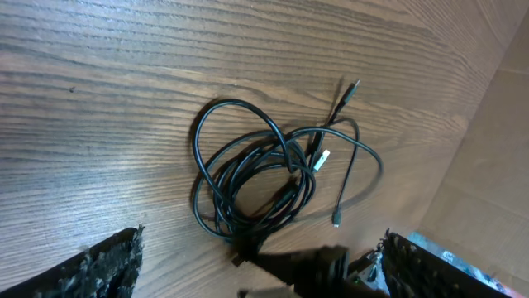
Suppose the dark plug located at (350, 87) gets nudged to the left in the picture; would it end up more centred? -> yes
After a pan to centre the dark plug located at (350, 87) that goes twice as far as needed, on which side of centre does the dark plug located at (350, 87) end up, left or right? -> left
